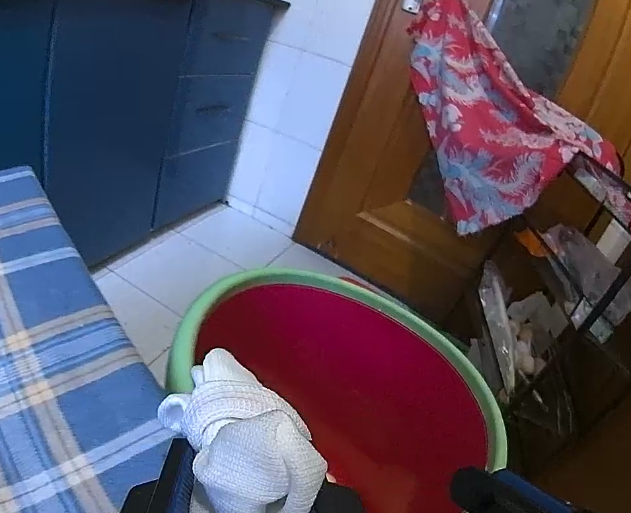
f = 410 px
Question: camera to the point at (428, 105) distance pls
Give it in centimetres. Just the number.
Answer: 98.3

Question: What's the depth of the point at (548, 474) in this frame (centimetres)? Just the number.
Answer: 68.8

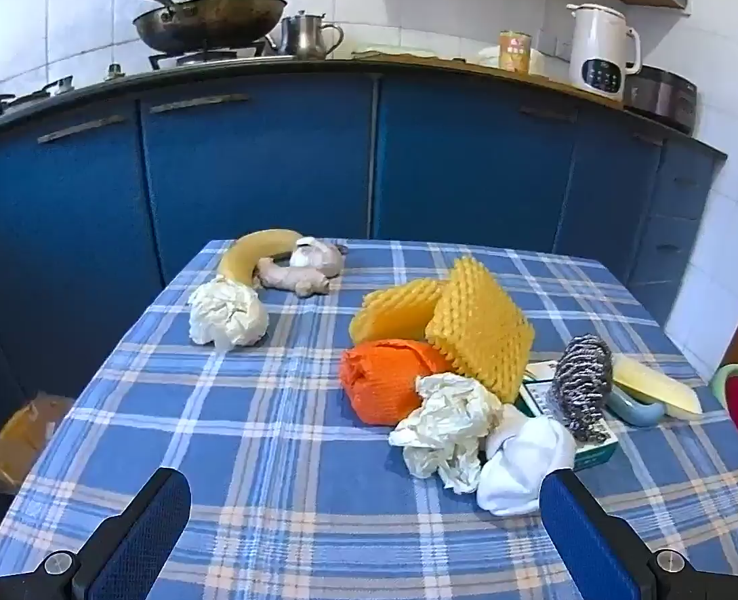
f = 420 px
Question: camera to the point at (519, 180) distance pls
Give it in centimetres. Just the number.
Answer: 81.2

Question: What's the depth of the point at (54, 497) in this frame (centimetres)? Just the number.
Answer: 18.1

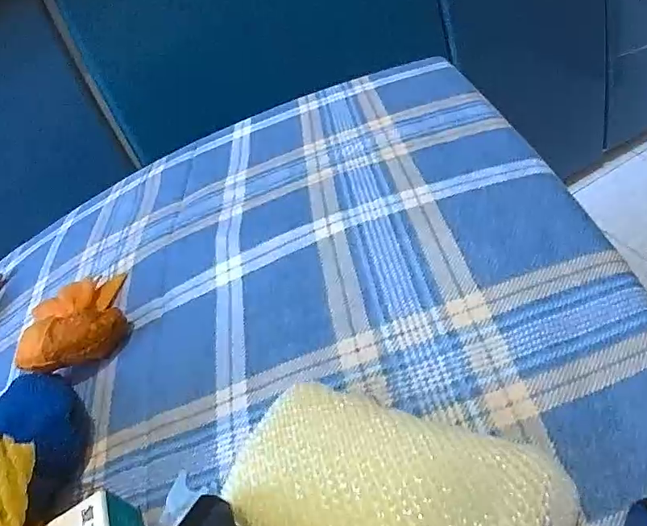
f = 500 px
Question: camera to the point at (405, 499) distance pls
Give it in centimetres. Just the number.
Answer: 9.7

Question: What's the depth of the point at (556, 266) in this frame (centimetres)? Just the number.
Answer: 15.7

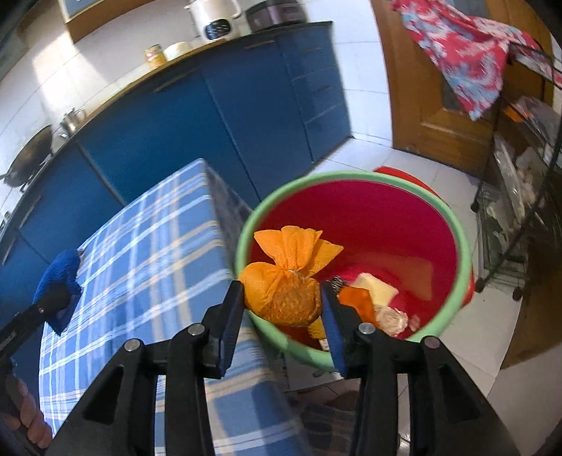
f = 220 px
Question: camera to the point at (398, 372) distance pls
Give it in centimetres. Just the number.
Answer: 6.0

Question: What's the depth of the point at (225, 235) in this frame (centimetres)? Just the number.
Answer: 27.2

